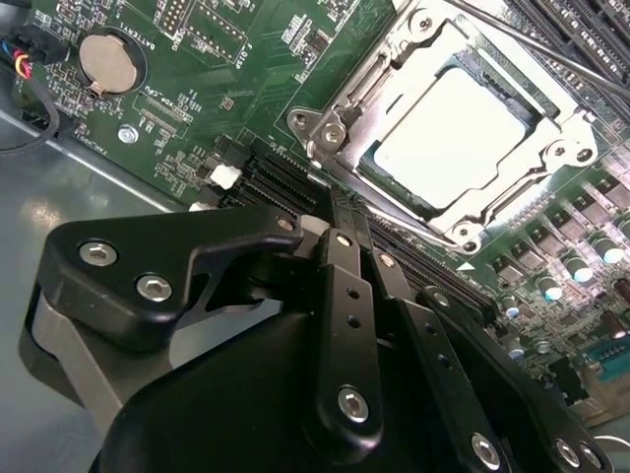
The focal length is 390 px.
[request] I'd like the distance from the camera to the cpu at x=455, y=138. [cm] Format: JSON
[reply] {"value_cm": 13.9}
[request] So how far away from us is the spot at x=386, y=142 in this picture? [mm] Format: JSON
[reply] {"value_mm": 142}
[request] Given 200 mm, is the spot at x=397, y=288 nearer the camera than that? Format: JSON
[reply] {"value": true}
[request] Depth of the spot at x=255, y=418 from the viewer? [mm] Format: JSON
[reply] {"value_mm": 61}
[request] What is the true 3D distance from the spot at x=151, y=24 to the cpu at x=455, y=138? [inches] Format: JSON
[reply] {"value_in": 4.5}
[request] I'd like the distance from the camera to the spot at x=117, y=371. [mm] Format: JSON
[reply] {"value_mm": 65}
